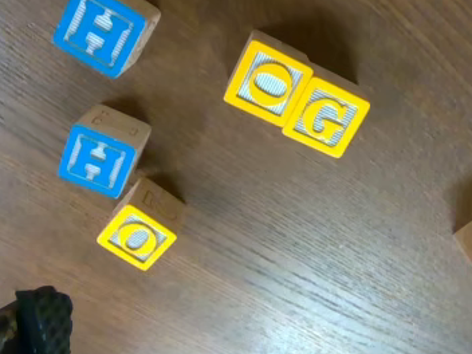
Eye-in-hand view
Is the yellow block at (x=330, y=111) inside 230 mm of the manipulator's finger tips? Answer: Yes
